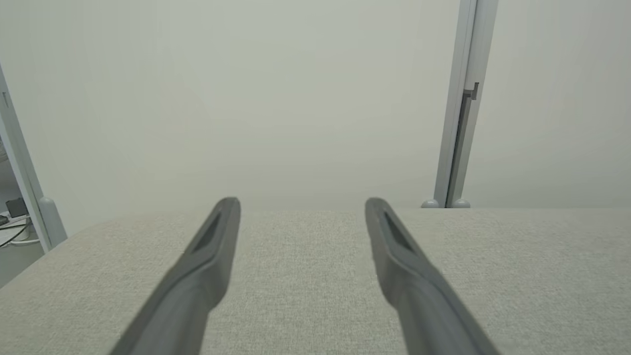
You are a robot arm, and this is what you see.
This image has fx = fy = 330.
closer to viewer the surface at (368, 324) vs the surface at (317, 29):
surface at (368, 324)
3D distance between the surface at (381, 144) and the surface at (6, 73) (centimeters):
87.3
range the surface at (16, 150) to the surface at (368, 324) (centimeters):
100.4
